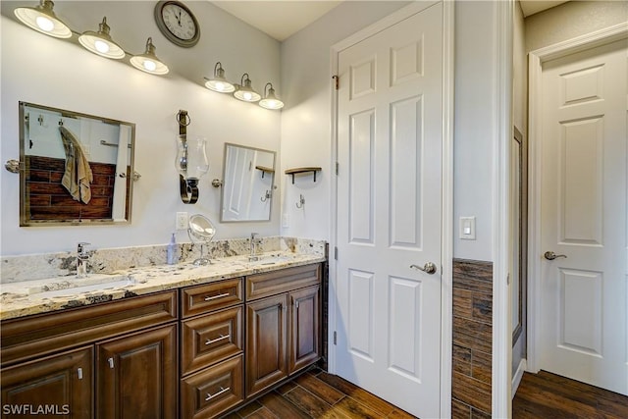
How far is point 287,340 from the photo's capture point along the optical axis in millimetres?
1991

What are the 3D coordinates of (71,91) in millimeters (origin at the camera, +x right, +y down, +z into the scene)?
(-1357, -658, 1584)

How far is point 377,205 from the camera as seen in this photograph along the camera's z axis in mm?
1939

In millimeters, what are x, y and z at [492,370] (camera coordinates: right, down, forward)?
(919, 830, 1463)

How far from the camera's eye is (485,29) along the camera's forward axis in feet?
4.98

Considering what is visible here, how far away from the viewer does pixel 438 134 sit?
5.46ft

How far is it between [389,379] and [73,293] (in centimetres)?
183

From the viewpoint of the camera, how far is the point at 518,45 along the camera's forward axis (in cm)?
201

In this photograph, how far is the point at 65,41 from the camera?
1.56 metres

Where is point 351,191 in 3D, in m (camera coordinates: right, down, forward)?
(0.28, -0.13, 2.10)

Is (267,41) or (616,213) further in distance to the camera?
(267,41)

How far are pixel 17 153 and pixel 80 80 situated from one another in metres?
0.52

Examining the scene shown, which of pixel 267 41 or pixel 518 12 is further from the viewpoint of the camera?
pixel 267 41

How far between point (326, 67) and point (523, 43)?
1.54 metres

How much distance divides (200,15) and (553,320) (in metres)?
3.57

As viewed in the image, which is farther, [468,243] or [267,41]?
[267,41]

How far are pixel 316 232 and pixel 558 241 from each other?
6.16 ft

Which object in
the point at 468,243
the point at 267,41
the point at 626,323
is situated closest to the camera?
the point at 468,243

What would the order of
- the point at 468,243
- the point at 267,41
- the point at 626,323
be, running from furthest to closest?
the point at 267,41
the point at 626,323
the point at 468,243

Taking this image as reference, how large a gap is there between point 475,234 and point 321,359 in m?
1.51

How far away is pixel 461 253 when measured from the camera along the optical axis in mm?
1577

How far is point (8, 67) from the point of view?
140 cm

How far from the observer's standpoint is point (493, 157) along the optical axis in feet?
4.85
